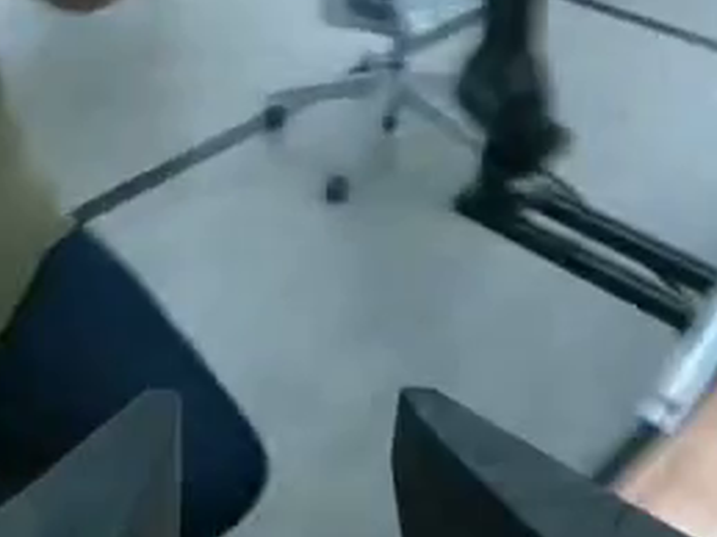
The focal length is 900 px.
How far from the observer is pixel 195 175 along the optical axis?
223.2 cm

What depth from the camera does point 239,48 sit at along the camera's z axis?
2.61m

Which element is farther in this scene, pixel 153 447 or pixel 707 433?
pixel 707 433

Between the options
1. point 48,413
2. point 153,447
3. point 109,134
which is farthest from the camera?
point 109,134

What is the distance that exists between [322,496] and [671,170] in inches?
50.67

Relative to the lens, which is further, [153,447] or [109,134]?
[109,134]

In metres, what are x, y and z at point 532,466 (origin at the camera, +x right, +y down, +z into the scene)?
(0.015, 0.018, 0.086)

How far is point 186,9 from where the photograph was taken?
2.77 m

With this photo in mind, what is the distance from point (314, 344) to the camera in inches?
70.19

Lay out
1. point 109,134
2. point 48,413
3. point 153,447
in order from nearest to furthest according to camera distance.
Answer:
point 153,447 → point 48,413 → point 109,134

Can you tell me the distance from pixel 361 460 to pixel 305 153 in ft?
3.36

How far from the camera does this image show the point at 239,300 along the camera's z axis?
1.86m

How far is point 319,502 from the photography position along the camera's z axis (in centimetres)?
148.9

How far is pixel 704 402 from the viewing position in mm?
806

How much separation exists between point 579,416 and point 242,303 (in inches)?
26.74

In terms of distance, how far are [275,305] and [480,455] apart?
1792mm

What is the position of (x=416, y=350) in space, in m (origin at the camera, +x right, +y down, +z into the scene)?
(0.104, 0.161, 1.809)

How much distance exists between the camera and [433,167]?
7.761 ft

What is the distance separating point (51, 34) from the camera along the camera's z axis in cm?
258.4

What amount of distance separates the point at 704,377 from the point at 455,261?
1318 mm

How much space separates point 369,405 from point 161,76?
123.4 centimetres

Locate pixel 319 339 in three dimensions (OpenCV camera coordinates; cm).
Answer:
(-8.4, 14.1, 179.9)
